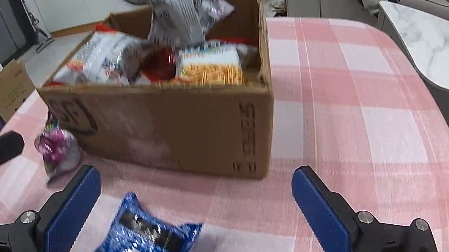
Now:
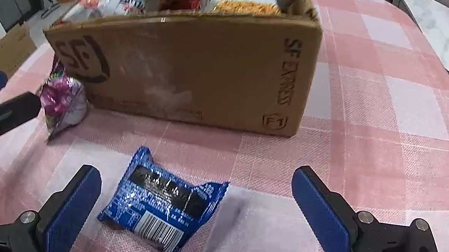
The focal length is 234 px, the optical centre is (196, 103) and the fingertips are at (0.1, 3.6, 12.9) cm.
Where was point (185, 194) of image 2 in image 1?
[165, 234]
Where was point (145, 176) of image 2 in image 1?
[132, 219]
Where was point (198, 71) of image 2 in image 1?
[170, 131]
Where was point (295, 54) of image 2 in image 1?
[250, 114]
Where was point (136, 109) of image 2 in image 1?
[124, 157]
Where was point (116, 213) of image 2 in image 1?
[109, 250]
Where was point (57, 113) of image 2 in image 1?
[55, 161]
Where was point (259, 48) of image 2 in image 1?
[217, 112]
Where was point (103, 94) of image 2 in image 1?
[94, 144]
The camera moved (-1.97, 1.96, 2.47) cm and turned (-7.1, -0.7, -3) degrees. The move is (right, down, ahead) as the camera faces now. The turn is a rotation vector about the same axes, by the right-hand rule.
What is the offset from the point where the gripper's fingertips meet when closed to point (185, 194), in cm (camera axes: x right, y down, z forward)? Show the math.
In image 1: (165, 234)
Lens distortion: too large to triangulate
Depth by eye ≈ 14.6 cm
Right of the camera ≈ -0.7 cm
Down from the camera ≈ 6.0 cm
From the fingertips = (right, down, depth) - fingertips = (-0.7, 6.0, 14.6) - (0.1, 3.6, 12.9) = (-0.8, 2.4, 1.7) cm
Would closing now pinch that exact spot? no
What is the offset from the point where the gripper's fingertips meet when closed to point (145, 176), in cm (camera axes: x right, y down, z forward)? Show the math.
In image 1: (132, 219)
Lens distortion: too large to triangulate
Depth by eye ≈ 15.9 cm
Right of the camera ≈ -3.6 cm
Down from the camera ≈ 5.2 cm
From the fingertips = (right, down, depth) - fingertips = (-3.6, 5.2, 15.9) - (0.1, 3.6, 12.9) = (-3.7, 1.6, 3.0) cm
Would closing now pinch that exact spot? no
